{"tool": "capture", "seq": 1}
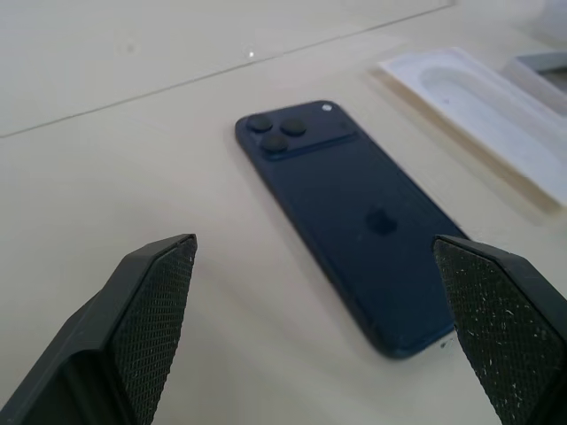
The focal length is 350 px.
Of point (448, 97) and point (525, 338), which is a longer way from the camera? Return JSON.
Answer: {"result": "point (448, 97)"}
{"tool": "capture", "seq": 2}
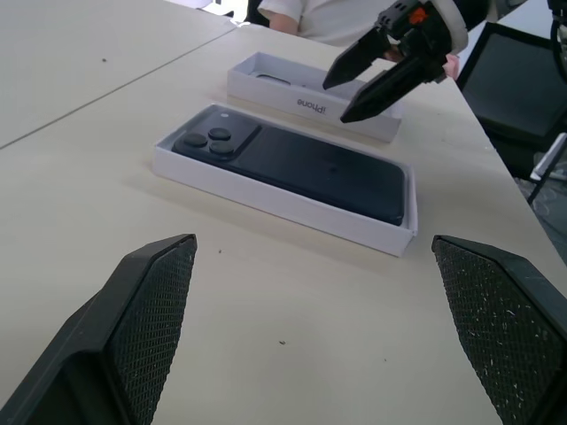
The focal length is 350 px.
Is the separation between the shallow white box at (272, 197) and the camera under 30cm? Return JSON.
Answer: {"result": true}
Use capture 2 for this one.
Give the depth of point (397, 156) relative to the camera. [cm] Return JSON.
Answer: {"result_cm": 34.1}
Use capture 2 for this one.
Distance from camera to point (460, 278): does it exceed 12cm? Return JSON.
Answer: {"result": false}
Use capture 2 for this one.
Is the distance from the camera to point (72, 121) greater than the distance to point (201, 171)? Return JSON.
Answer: {"result": true}
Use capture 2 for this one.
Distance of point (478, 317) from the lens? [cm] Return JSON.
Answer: {"result_cm": 7.9}
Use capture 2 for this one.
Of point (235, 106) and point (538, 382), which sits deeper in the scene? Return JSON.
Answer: {"result": "point (235, 106)"}
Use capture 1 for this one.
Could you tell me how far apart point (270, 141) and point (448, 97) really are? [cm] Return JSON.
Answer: {"result_cm": 16.2}
